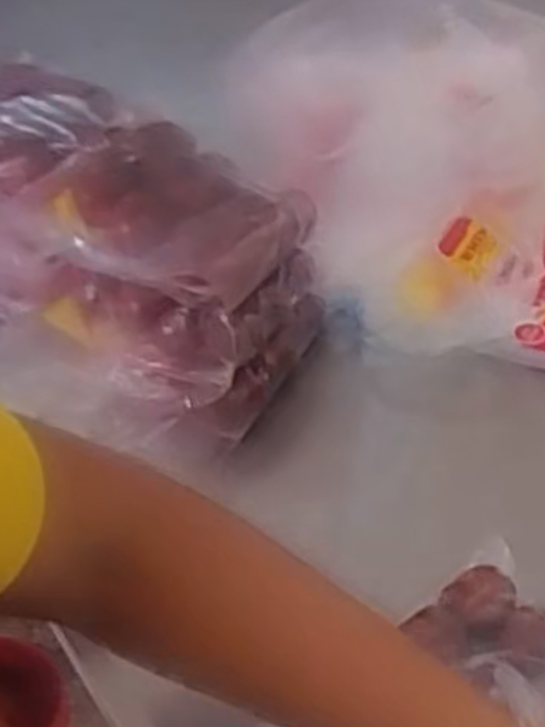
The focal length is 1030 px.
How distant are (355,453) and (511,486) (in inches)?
3.57

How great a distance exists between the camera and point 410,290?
613mm

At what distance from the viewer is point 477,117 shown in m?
0.708

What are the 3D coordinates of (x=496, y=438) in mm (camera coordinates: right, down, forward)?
(127, 42, 579)

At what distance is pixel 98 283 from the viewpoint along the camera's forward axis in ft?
1.938

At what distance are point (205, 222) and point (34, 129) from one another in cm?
13.7

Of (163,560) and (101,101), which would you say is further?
(101,101)

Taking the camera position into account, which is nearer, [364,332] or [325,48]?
[364,332]

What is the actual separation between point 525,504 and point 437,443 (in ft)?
0.213

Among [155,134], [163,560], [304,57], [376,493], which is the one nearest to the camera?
[163,560]

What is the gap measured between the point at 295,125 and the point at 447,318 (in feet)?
0.585

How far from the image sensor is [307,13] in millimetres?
744

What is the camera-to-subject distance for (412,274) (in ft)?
2.020

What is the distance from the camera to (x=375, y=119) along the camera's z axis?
0.684 metres

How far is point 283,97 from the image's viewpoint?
721mm

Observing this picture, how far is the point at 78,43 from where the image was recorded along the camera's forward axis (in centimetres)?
85.8

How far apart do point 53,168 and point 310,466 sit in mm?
220

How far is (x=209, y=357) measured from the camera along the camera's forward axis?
55.8 cm

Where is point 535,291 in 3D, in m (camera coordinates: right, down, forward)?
(0.162, -0.044, 0.633)

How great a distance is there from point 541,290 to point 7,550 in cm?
41.9

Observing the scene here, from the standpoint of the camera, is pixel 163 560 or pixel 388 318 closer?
pixel 163 560

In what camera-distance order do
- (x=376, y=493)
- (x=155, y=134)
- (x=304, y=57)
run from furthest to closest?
(x=304, y=57) → (x=155, y=134) → (x=376, y=493)

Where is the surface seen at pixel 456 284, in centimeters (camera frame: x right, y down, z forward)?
(10.9, -4.6, 61.1)
